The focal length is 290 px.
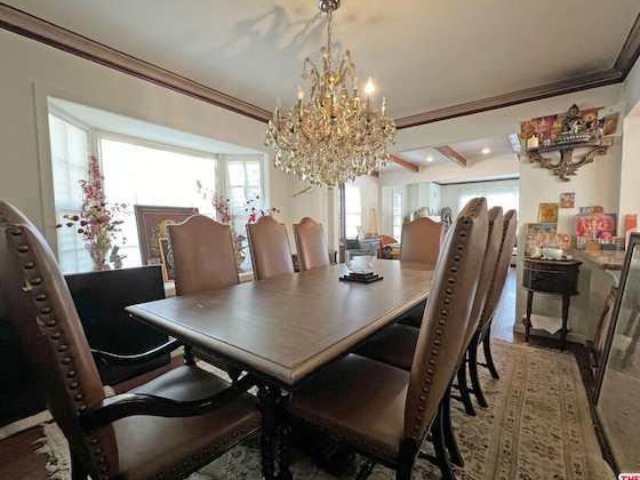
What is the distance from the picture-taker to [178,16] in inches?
70.9

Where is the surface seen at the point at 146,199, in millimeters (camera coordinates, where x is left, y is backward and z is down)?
(1809, -2960, -419)

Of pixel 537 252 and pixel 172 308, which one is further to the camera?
pixel 537 252

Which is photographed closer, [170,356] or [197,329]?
[197,329]

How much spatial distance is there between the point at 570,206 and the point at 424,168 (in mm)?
4286

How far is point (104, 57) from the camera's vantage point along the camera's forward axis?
6.93 feet

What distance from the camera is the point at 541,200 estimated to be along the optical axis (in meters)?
3.00

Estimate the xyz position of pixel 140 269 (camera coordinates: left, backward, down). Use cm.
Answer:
(138, -217, 22)

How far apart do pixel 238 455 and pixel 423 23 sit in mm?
2772

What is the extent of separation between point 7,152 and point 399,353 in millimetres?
2639

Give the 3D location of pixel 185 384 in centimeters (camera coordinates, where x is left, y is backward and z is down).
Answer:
(58, -122, 62)

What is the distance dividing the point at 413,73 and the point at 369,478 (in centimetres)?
290

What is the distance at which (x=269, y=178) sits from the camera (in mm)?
3518

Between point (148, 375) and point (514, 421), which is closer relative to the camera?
point (514, 421)

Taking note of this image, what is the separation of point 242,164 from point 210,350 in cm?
302

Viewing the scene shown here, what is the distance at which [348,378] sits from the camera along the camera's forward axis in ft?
4.06

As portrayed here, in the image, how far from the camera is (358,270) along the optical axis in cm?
205

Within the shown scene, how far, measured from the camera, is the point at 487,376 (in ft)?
7.35

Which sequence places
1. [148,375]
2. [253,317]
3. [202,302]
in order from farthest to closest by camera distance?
[148,375] > [202,302] > [253,317]

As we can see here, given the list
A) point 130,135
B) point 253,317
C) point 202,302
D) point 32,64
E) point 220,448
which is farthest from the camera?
point 130,135

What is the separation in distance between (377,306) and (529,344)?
7.66 feet

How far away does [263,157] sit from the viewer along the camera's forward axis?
353 cm

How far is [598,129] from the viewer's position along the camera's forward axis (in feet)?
8.73
